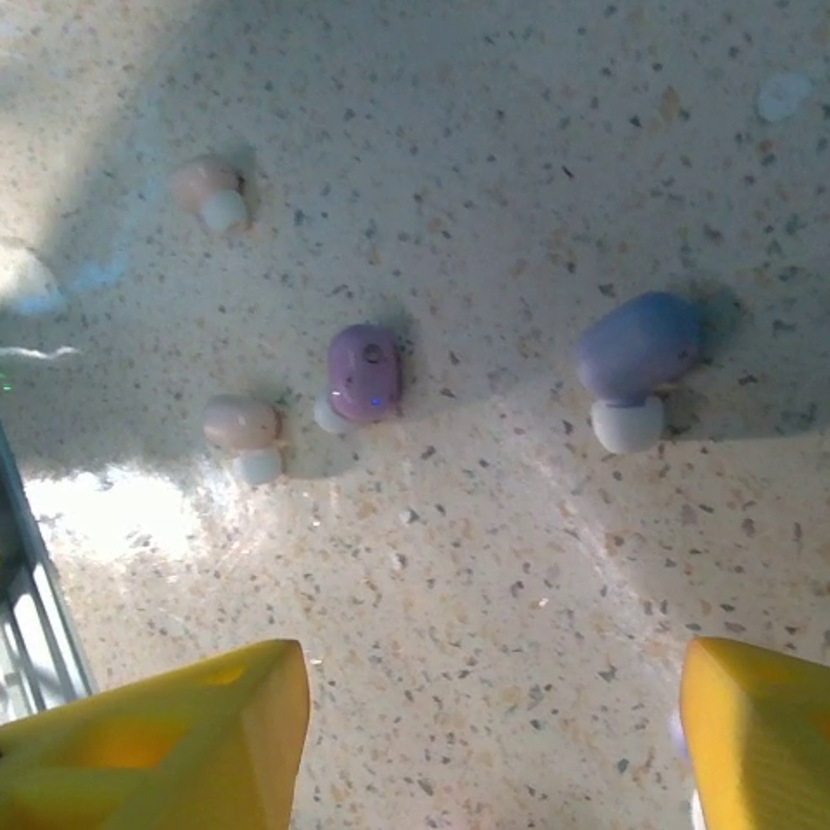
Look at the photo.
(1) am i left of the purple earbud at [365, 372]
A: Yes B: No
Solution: B
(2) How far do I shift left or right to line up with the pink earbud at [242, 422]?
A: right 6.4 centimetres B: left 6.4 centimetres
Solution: B
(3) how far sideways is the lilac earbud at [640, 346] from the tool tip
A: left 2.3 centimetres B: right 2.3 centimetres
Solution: B
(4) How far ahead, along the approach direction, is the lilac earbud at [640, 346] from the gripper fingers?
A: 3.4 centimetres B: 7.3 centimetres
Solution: A
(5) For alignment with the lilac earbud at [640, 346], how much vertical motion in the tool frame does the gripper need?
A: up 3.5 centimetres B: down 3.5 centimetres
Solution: A
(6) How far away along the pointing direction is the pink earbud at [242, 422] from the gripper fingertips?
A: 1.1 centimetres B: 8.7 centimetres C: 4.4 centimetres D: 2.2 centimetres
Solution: B
